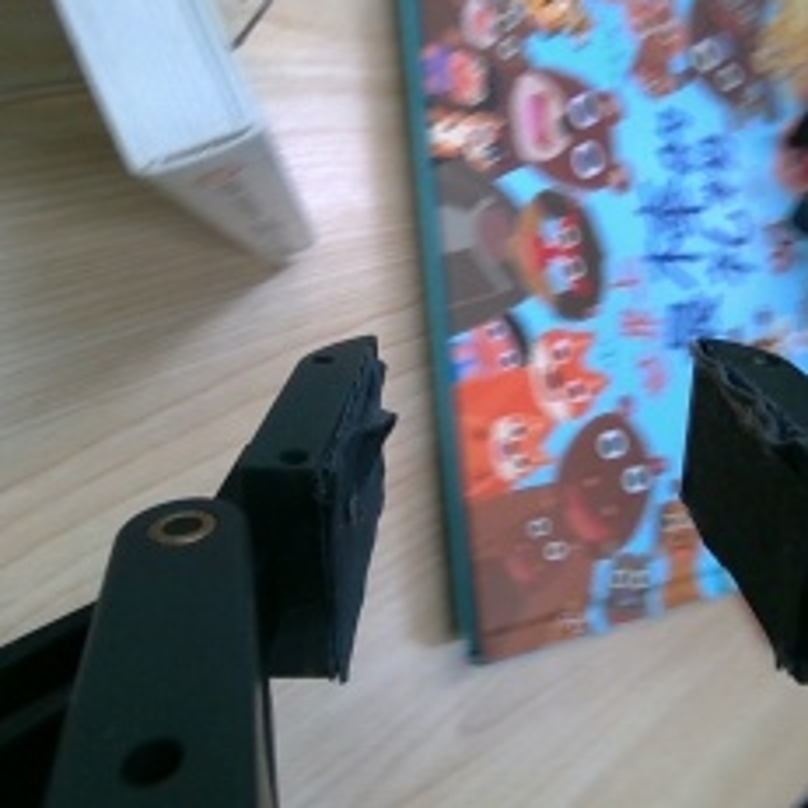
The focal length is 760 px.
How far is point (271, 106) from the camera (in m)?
0.223
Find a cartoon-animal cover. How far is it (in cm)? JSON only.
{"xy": [613, 82], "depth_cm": 27.9}
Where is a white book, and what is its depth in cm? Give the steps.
Position in the image: (138, 12)
Edge pixels: (114, 135), (242, 80)
Size in the image = sqrt((242 - 114)^2 + (135 - 80)^2) = 139 px
Real size ≈ 1.6 cm
Distance = focal length * real size / size in the image = 760 * 1.6 / 139 = 8.7 cm
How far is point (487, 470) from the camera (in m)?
0.226
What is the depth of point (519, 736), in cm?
24.5
